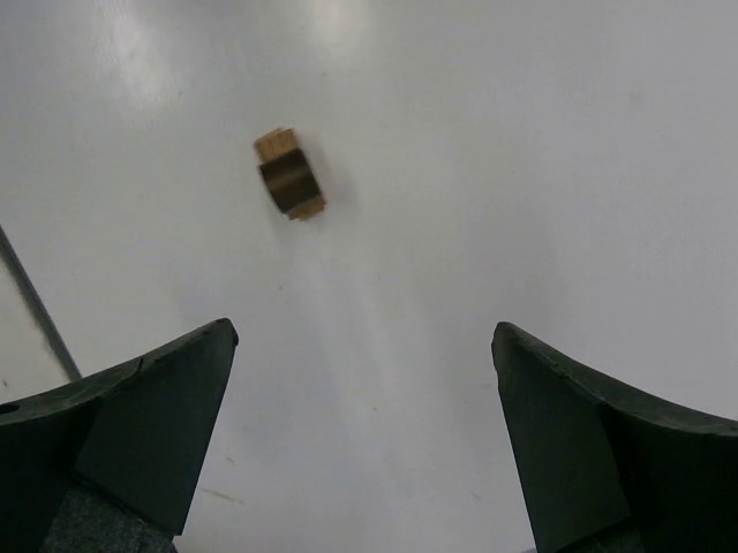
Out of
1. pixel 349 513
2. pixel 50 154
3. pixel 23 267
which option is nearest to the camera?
pixel 50 154

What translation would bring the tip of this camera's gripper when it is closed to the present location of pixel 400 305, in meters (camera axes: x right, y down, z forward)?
(0.027, 0.012, 0.284)

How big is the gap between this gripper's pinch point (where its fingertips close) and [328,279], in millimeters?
266

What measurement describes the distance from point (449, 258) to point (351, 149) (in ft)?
0.443

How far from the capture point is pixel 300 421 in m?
0.458

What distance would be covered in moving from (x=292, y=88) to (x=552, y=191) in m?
0.249

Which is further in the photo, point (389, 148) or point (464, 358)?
point (464, 358)

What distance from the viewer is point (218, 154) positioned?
362mm

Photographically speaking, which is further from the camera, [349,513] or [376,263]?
[349,513]

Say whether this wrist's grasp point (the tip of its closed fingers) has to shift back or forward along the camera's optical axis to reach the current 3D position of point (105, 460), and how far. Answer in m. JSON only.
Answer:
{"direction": "back", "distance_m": 0.068}

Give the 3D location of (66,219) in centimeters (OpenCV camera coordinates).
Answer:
(-25.1, -4.4, 36.0)

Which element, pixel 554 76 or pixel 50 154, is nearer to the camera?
pixel 50 154

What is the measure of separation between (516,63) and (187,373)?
368 millimetres

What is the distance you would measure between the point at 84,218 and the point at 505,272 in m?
0.371

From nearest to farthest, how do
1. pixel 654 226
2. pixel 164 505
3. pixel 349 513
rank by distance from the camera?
pixel 164 505
pixel 654 226
pixel 349 513

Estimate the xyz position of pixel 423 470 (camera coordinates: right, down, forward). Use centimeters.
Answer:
(5.1, 22.1, 50.5)

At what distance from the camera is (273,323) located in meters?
0.418

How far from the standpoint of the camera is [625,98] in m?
0.401

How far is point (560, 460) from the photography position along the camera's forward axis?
94mm

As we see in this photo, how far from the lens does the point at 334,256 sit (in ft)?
1.333

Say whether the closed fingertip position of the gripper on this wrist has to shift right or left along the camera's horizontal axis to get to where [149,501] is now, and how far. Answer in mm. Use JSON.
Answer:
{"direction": "left", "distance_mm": 44}

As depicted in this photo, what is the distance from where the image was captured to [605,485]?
7.5cm

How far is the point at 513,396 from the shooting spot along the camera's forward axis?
0.420 feet

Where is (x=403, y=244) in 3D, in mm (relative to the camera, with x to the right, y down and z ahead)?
(22, -27, 413)

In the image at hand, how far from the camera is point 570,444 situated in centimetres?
8.9

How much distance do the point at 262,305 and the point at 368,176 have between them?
15.0 cm

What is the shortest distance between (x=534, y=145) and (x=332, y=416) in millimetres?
325
